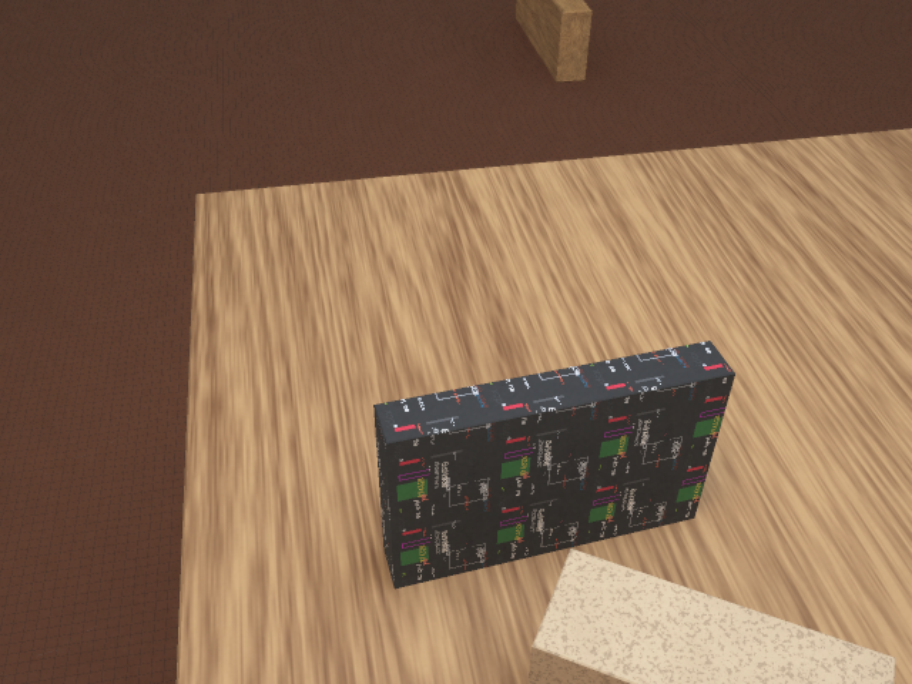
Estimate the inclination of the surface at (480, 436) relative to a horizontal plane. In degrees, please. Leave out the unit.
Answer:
90
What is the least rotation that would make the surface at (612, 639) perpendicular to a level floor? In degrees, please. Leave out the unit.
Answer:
90
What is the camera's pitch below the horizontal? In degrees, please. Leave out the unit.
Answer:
41
